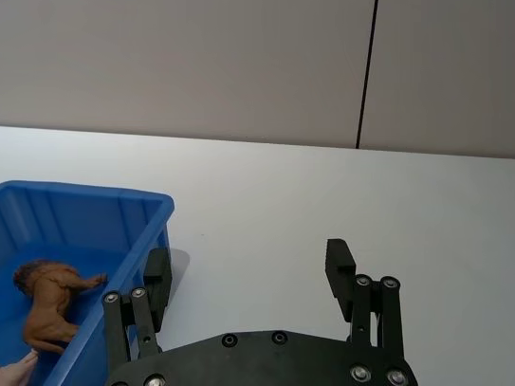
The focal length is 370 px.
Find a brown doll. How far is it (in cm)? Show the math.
Location: (50, 282)
Edge pixels: (41, 349), (63, 264)
Size in pixels = √((63 - 41)² + (349 - 264)²) = 88 px
True size ≈ 6.5 cm
Distance = focal length × true size / size in pixels = 370 × 6.5 / 88 = 27.3 cm
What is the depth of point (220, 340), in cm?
11.1
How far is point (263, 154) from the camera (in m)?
0.526
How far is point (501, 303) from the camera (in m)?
0.309
